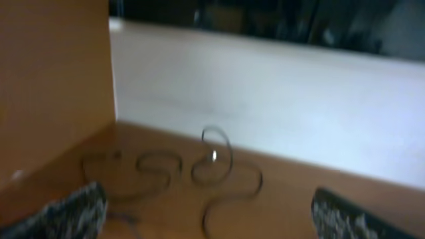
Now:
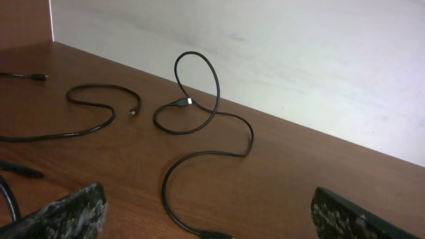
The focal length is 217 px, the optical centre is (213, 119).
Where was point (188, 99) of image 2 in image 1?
[214, 155]
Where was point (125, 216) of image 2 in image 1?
out of view
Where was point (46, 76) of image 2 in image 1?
[121, 152]
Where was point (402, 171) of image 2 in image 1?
[394, 194]
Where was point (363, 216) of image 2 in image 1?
on the gripper
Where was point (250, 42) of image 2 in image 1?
[253, 108]
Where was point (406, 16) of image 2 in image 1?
[363, 79]
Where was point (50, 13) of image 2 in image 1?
[115, 103]
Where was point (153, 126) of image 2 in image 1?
[192, 180]
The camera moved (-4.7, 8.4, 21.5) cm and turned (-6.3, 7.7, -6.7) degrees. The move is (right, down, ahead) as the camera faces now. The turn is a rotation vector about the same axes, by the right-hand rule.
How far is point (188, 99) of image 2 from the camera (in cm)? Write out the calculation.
Match in image 1: (214, 155)
Lens distortion: small
With the camera's turn undone = (214, 155) rotated by (6.3, -7.7, 6.7) degrees = (182, 129)
Parallax in y = 129 - 99 = 30 px
Pixels from centre = 129 - 119 = 10 px
Depth = (focal length * move down - pixels from centre * move ahead) / parallax = (217 * 8.4 - 10 * 21.5) / 30 = (1822.8 - 215) / 30 = 1607.8 / 30 = 53.6 cm
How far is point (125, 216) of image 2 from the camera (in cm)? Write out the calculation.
Match in image 1: out of view, so can't triangulate
Estimated depth: about 25.6 cm
